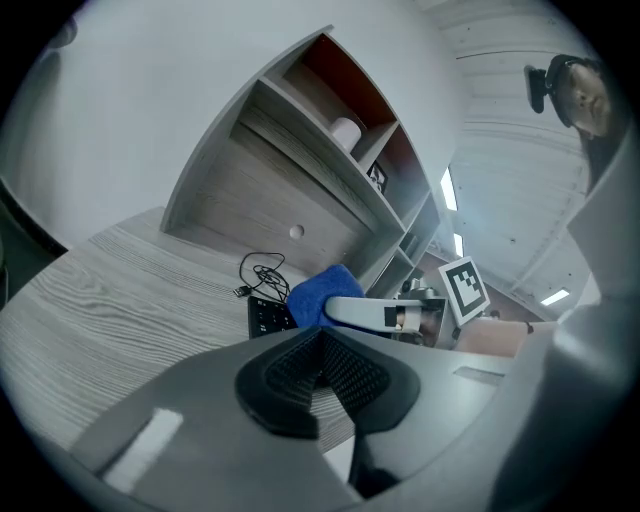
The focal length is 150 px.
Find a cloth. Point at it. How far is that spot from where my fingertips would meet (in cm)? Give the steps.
Where the fingertips would meet: at (329, 323), depth ≈ 11.0 cm
Cloth: at (307, 299), depth ≈ 16.9 cm
Forward = object depth − fingertip depth = 16.9 − 11.0 = 5.9 cm
Right of the fingertips ≈ -2.2 cm
Down from the fingertips ≈ -0.1 cm
Total distance = √(forward² + right² + down²) = √(5.9² + (-2.2)² + (-0.1)²) = 6.3 cm
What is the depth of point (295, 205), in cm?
44.4
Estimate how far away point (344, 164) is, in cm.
34.4
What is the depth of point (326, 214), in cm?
50.5
